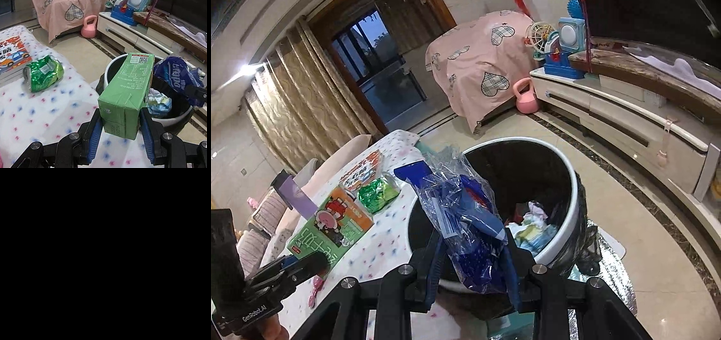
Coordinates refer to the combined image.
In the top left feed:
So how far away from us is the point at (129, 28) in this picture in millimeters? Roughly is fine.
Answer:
1018
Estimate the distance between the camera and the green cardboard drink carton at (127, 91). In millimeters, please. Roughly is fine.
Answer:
107
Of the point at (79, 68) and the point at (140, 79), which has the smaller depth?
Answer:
point at (140, 79)
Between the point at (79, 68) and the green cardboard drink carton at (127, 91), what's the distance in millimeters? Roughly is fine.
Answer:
994
